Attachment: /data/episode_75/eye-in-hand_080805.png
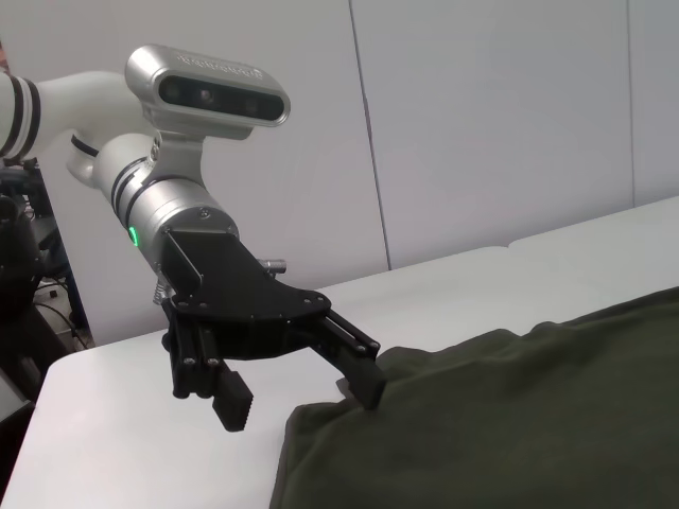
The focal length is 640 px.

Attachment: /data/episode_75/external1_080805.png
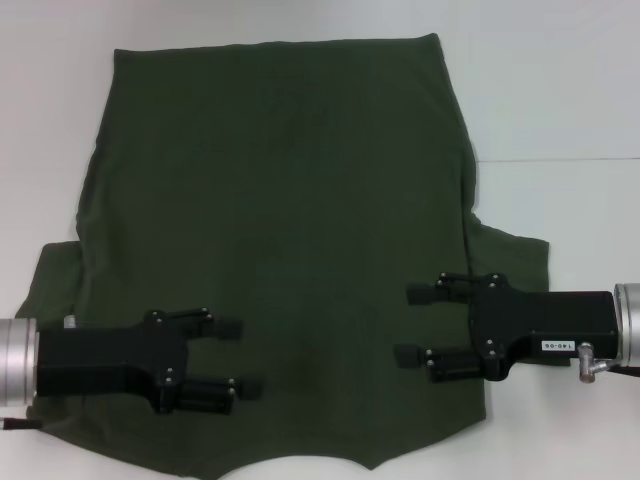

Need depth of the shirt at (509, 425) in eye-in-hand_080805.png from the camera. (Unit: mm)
476 mm
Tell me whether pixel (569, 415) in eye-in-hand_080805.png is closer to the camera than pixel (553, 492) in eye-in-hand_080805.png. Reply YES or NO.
NO
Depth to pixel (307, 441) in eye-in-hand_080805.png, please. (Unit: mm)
501 mm
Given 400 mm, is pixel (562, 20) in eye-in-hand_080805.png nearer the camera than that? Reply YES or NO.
NO
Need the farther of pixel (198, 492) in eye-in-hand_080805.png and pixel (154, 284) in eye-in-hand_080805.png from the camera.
pixel (154, 284) in eye-in-hand_080805.png
